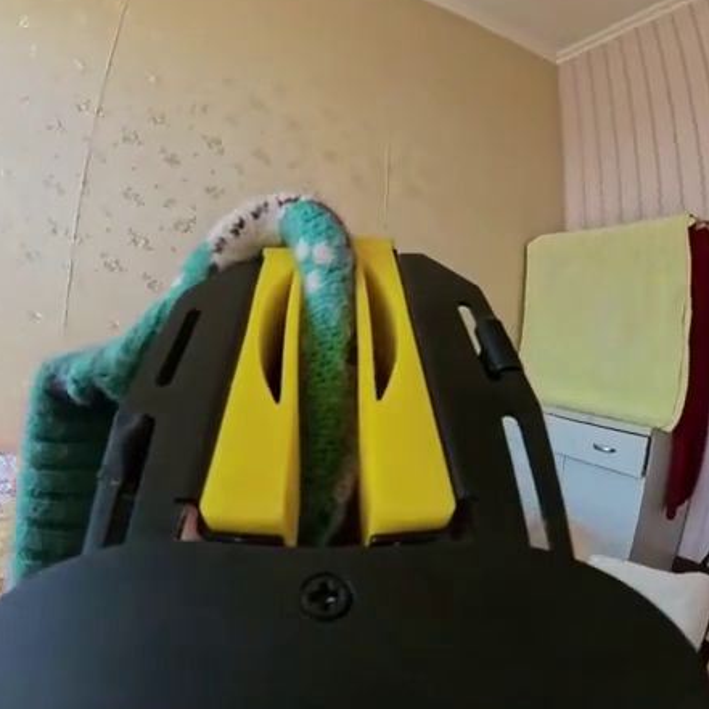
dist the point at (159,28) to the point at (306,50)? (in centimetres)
Around 68.5 cm.
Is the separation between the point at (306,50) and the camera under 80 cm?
No.
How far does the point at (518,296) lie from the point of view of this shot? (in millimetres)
2472 mm from the camera.
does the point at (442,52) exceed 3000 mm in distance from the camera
No.
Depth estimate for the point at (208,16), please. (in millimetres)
That's 1521 mm.
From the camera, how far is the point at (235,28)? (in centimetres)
About 158.3 cm from the camera.
